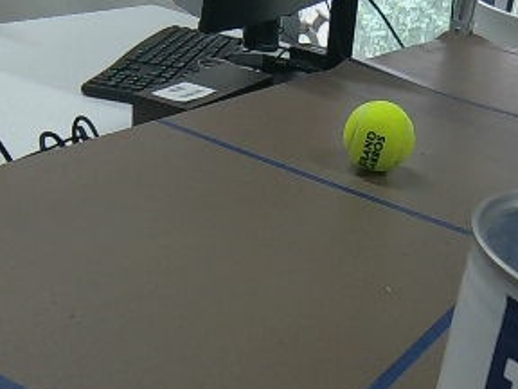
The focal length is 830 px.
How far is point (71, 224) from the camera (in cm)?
62.6
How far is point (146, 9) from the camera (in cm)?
171.6
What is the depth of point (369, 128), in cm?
79.2
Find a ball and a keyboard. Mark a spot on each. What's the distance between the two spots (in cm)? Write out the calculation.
Ball: pixel (378, 128), depth ≈ 79.0 cm
Keyboard: pixel (177, 51), depth ≈ 140.4 cm
Difference across the image ≈ 41.5 cm
Depth difference = 140.4 - 79.0 = 61.4 cm
Distance = sqrt(difference across the image^2 + depth difference^2) = sqrt(41.5^2 + 61.4^2) = 74.1 cm
